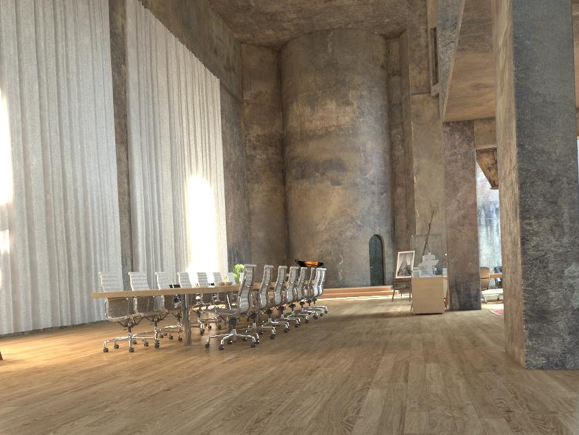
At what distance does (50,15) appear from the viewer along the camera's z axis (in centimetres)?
1297

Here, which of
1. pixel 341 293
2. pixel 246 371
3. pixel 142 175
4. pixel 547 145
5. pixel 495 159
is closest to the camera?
pixel 547 145

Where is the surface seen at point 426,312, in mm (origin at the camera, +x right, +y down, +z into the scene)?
(2639, 1819, 11402)

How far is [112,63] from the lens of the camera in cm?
1583

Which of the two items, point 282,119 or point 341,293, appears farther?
point 282,119

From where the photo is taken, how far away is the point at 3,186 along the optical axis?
10826 millimetres

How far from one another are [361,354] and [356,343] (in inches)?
40.9

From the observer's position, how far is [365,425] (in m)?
3.13

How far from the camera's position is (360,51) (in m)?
27.3

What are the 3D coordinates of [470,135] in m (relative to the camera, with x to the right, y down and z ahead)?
(3.67, -1.64, 12.44)

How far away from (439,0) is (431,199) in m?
7.65

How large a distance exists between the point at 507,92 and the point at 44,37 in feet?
34.3

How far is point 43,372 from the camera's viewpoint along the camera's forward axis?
5.83m

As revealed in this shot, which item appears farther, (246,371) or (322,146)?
(322,146)

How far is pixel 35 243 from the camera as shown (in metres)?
11.5

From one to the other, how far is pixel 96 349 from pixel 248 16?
66.6ft

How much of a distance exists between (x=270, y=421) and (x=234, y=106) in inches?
945

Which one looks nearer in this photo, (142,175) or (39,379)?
(39,379)

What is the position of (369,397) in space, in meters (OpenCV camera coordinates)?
(0.53, 1.19, 3.85)

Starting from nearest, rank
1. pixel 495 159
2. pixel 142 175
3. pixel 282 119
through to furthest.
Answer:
pixel 142 175, pixel 495 159, pixel 282 119

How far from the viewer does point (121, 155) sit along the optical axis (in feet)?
51.9

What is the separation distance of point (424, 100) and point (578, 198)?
1547 centimetres

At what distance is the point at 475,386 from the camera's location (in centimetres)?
405
